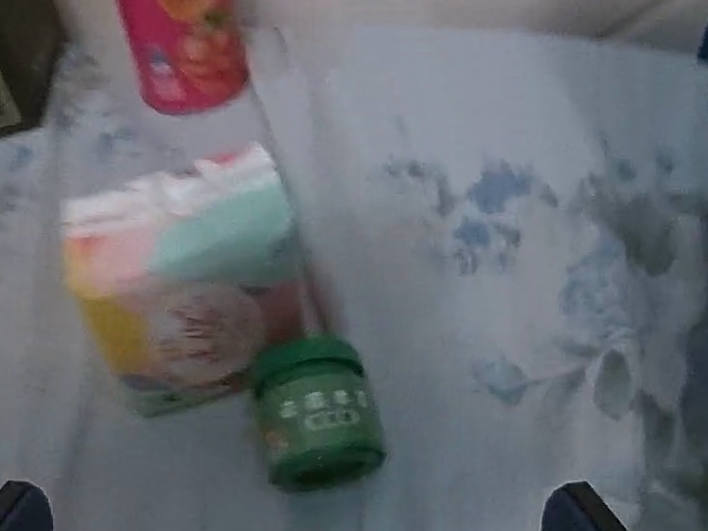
Input: Suppose you trimmed away the right half of the picture. Would most of the pastel carton near (185, 281) remain?
A. no B. yes
Output: B.
Input: To slide the pastel carton near (185, 281) toward the centre of the photo, which side of it should I push, left or right?
A. right B. left
Output: B.
